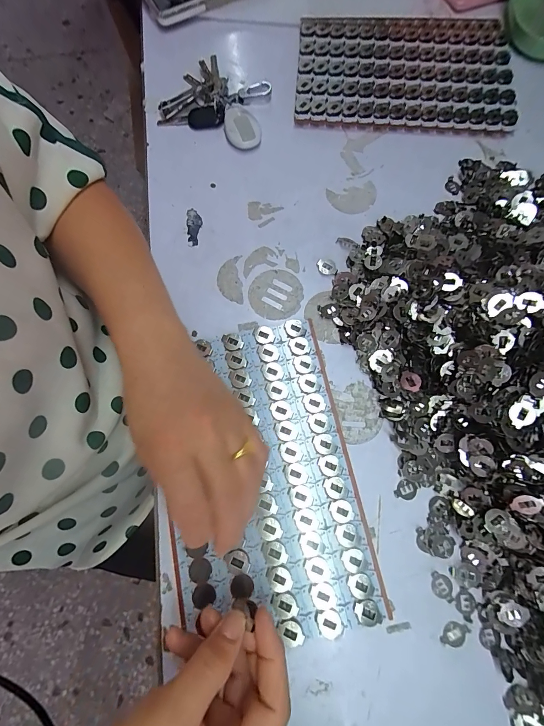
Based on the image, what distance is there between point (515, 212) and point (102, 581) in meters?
1.23

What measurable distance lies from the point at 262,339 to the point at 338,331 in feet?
0.24

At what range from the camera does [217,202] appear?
0.36 meters

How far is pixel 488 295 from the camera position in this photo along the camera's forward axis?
27.3 centimetres

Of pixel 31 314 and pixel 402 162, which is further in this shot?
pixel 402 162

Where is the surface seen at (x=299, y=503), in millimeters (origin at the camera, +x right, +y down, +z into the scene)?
(22, 115, 269)

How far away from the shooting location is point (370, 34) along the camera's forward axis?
0.40 metres

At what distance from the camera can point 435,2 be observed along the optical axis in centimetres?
43.8

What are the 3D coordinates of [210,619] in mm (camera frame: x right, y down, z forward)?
(-41, 170, 218)

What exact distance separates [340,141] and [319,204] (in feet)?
0.29

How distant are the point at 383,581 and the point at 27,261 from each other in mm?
352

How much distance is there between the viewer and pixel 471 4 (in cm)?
40.8

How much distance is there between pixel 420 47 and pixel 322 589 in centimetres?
58.1

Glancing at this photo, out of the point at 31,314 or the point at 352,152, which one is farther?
the point at 352,152

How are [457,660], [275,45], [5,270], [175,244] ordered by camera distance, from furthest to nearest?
1. [275,45]
2. [175,244]
3. [457,660]
4. [5,270]

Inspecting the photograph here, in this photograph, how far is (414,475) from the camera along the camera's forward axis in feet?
0.91

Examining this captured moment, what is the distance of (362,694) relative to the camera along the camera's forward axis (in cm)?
24.0

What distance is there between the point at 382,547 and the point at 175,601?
0.17 metres

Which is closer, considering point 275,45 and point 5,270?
point 5,270

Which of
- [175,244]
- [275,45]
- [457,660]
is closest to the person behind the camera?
[457,660]

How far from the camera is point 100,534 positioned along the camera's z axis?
1.157 feet

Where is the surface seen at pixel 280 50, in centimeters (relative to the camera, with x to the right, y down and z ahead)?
(1.1, -39.4, 41.4)

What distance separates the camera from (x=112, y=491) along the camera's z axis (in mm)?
326
